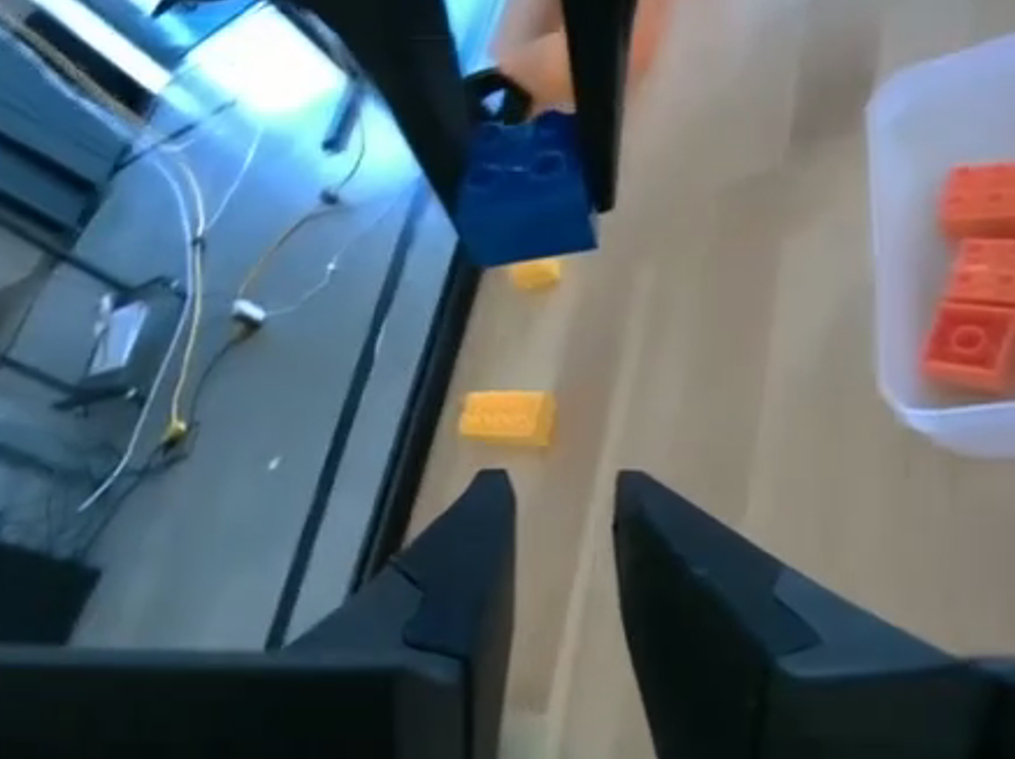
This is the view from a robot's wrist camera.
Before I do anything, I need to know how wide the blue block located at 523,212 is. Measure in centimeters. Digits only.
3.2
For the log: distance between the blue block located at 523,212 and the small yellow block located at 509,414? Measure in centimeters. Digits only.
32.3
